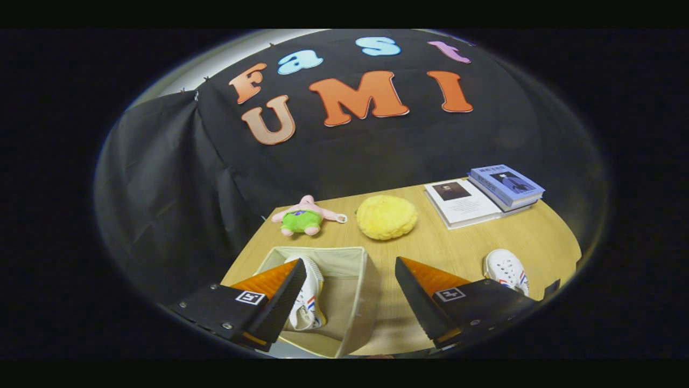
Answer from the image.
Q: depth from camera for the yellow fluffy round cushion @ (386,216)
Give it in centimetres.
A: 41.4 cm
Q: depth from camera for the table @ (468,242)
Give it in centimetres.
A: 35.8 cm
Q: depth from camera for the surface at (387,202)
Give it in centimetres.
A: 45.4 cm
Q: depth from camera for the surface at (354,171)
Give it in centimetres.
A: 81.3 cm
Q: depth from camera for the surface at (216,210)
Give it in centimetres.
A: 84.0 cm
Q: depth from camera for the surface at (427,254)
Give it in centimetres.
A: 37.9 cm
